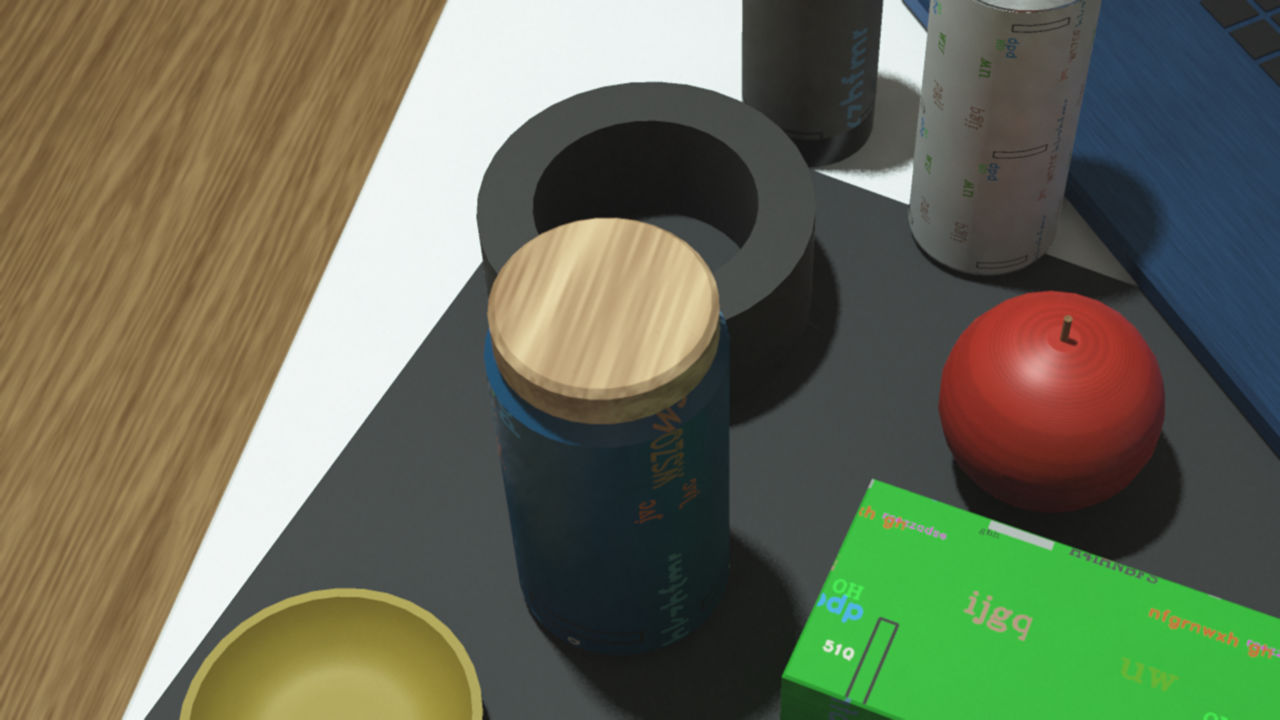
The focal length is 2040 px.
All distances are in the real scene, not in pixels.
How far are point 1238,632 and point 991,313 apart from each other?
142mm

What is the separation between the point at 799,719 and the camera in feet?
1.816

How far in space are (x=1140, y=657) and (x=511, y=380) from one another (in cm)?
18.1

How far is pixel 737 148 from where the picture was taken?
2.294ft

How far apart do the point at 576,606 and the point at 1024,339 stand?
0.159 metres

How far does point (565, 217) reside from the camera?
728 millimetres

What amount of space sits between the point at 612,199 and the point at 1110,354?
20.0 centimetres

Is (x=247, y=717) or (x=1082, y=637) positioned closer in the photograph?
(x=1082, y=637)

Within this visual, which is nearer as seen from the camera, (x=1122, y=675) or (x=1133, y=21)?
(x=1122, y=675)

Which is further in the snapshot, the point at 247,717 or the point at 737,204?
the point at 737,204

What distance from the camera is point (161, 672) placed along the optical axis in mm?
640

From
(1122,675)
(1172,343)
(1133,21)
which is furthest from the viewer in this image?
(1133,21)

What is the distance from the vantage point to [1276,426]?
66.7 cm

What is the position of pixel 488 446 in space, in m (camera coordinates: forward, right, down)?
(0.686, -0.051, 0.029)

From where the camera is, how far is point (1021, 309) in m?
0.636

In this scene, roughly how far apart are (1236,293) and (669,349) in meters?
0.257

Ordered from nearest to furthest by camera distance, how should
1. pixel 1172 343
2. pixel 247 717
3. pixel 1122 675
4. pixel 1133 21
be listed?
pixel 1122 675, pixel 247 717, pixel 1172 343, pixel 1133 21

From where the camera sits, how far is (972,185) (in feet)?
2.243

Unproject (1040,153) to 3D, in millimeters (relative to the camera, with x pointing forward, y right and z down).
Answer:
(671, 132, -68)

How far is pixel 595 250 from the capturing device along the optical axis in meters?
0.556

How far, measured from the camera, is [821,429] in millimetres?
686

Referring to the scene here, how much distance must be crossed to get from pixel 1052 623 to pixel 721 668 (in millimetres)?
124

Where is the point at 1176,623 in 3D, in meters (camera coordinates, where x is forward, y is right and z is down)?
(0.544, 0.143, 0.070)
